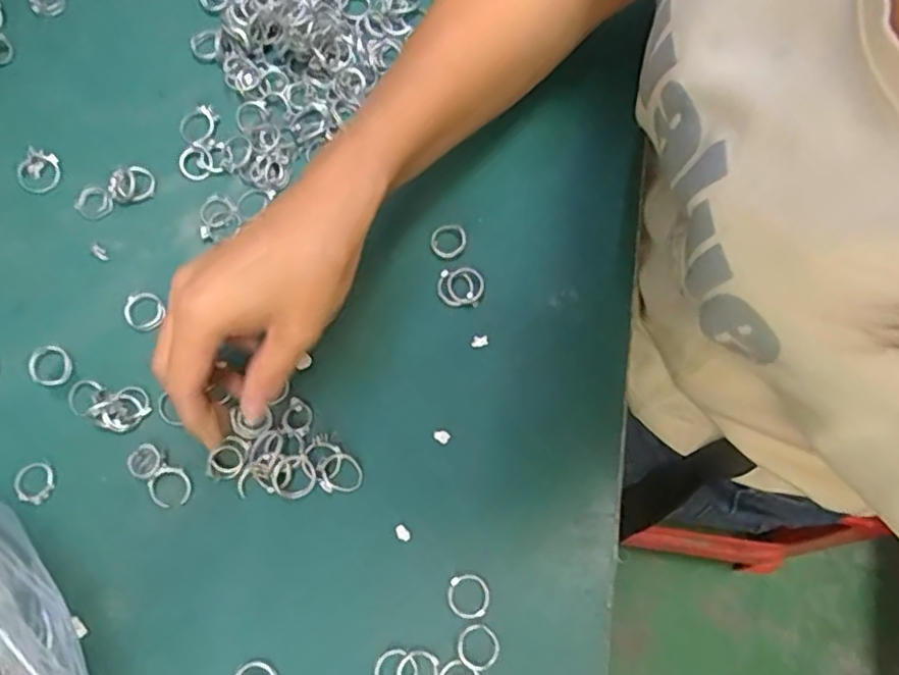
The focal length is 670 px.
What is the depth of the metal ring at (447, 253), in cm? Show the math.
Endpoints: (429, 241), (467, 241)
Physical span ≈ 2.2 cm
Span in the image = 467 - 429 = 38 px
Distance from the camera = focal length × physical span / span in the image = 670 × 2.2 / 38 = 38.8 cm
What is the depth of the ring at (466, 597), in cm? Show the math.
Endpoints: (468, 573), (468, 620)
Physical span ≈ 2.4 cm
Span in the image = 620 - 573 = 47 px
Distance from the camera = focal length × physical span / span in the image = 670 × 2.4 / 47 = 34.2 cm
